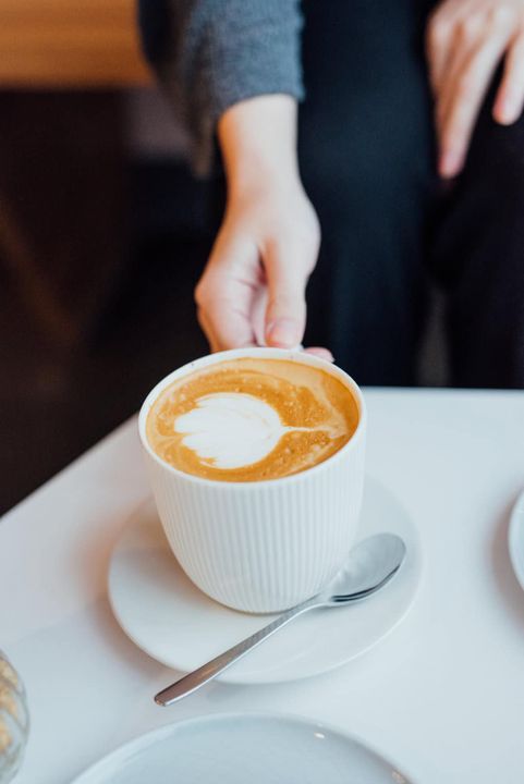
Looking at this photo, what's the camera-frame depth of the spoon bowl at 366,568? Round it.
The distance between the camera and the spoon bowl at 366,568 comes out to 21 inches.
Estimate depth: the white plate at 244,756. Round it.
The distance from the camera to the white plate at 244,756 is 18 inches.
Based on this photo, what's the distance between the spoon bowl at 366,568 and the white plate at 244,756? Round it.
Taking depth into account, the spoon bowl at 366,568 and the white plate at 244,756 are 4 inches apart.
